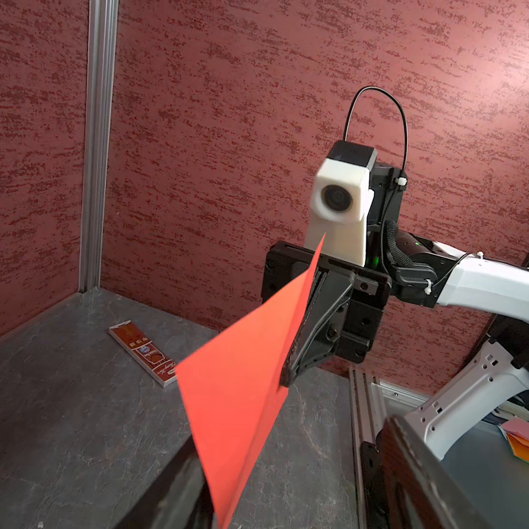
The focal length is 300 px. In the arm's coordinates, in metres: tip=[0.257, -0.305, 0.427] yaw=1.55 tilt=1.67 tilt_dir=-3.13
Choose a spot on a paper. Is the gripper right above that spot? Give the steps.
Paper: at (227, 436)
Going straight down, the gripper lands: below the picture
Offset right in the picture: about -0.023 m
Offset up in the picture: about -0.014 m (measured in the arm's xy plane; from this camera angle, the point appears above the landing spot)
Picture right, in the arm's axes = (cos(yaw), sin(yaw)) = (cos(1.55), sin(1.55)) = (0.021, 1.000)
Picture up, in the arm's axes = (-sin(yaw), cos(yaw)) = (-1.000, 0.021)
Move = offset right * picture right + offset up * picture up = -0.023 * (0.021, 1.000) + (-0.014) * (-1.000, 0.021) = (0.014, -0.023) m
Goal = tip + move = (0.257, -0.305) + (0.014, -0.023) = (0.271, -0.328) m
Distance to move = sqrt(0.014^2 + (-0.023)^2) = 0.027 m
Lined up (within 0.02 m)? 0.027 >= 0.02, so no
